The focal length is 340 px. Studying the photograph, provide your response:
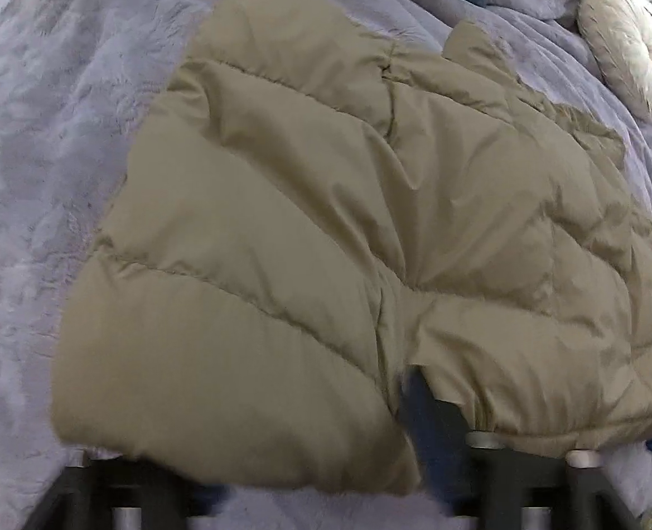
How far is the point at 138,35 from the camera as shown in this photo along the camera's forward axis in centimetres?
17.8

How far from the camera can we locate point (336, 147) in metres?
0.117

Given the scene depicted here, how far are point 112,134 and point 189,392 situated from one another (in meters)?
0.165

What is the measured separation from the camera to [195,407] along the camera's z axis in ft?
0.205

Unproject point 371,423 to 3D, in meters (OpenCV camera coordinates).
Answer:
(0.013, 0.045, 0.091)

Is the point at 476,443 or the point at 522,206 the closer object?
the point at 476,443

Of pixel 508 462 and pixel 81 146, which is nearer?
pixel 508 462

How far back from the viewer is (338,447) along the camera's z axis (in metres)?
0.083

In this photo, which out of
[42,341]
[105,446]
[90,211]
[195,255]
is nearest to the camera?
[105,446]

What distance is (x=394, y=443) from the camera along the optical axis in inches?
3.71

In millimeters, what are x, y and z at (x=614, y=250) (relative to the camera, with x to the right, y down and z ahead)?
(175, -12, 157)

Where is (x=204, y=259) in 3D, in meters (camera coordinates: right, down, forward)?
(-0.029, -0.002, 0.080)

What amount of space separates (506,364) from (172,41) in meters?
0.267

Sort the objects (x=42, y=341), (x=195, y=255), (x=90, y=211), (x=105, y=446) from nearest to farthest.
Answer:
(x=105, y=446), (x=195, y=255), (x=42, y=341), (x=90, y=211)

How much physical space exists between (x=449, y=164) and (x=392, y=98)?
1.64 inches

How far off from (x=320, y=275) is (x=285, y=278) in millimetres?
12

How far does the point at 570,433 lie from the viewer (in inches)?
4.83

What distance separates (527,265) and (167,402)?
0.143 m

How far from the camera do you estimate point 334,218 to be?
4.36 inches

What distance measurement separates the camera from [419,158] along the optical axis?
13.6cm

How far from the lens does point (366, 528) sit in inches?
5.27

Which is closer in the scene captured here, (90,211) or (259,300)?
(259,300)
